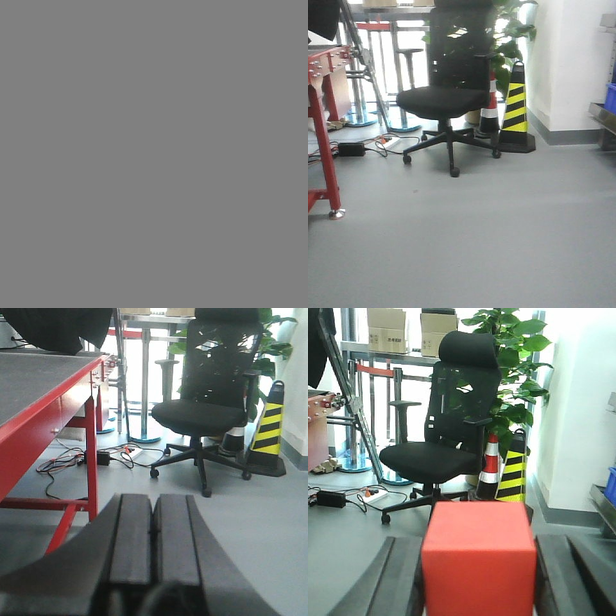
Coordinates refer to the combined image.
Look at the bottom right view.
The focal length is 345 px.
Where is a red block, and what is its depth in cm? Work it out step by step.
Pixel: (479, 570)
Edges: (422, 570), (535, 570)
Size in pixels = 535 - 422 = 113 px
Actual size ~ 3.0 cm
Depth = focal length * actual size / size in pixels = 345 * 3.0 / 113 = 9.2 cm
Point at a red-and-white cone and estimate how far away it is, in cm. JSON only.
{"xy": [490, 465], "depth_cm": 249.9}
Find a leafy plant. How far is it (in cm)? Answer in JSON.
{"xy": [510, 350], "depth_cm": 224.1}
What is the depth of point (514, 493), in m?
2.24
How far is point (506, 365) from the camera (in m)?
2.27
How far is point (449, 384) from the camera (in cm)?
220.5
